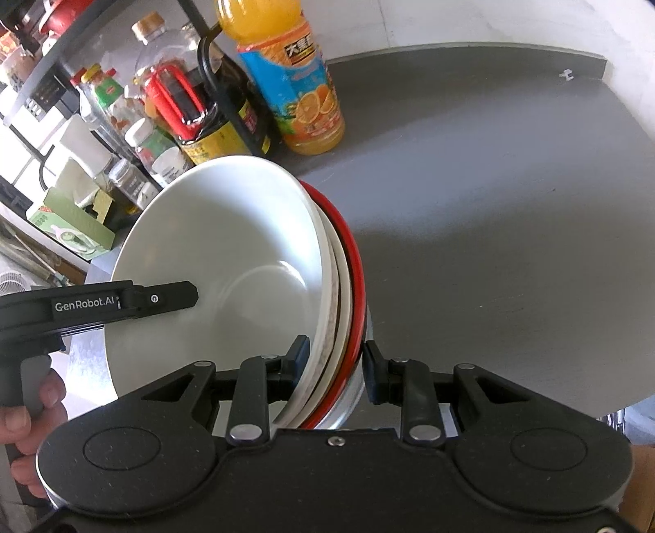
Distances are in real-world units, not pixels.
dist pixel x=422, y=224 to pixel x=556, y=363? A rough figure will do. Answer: It's about 0.19 m.
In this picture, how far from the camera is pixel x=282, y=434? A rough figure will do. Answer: That's 0.06 m.
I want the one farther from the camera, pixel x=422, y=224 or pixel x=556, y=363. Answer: Pixel x=422, y=224, it's more distant.
